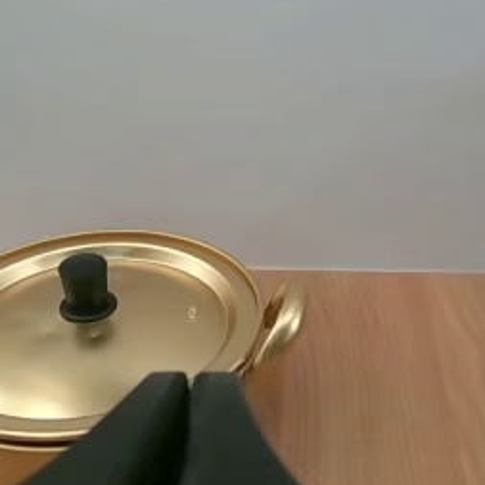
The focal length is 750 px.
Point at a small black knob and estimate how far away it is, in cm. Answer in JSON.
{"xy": [85, 288], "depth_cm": 34.6}
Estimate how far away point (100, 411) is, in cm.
30.0
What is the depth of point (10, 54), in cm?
47.3
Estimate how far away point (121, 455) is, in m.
0.089
